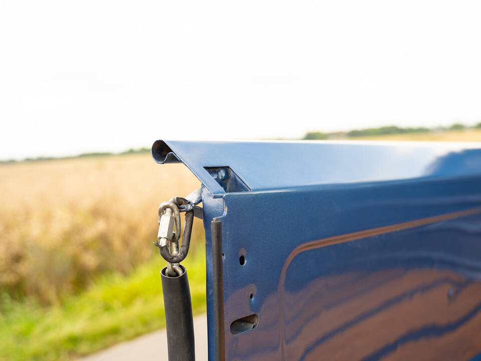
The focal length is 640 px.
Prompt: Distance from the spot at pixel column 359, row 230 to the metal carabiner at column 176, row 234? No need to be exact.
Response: About 8 inches

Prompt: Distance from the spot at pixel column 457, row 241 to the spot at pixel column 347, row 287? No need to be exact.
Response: About 8 inches

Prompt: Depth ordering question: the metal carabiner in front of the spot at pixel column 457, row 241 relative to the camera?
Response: Yes

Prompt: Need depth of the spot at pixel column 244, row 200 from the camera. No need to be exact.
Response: About 22 inches

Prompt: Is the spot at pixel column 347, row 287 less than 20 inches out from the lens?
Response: No

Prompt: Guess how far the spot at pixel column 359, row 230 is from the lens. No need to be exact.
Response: About 26 inches

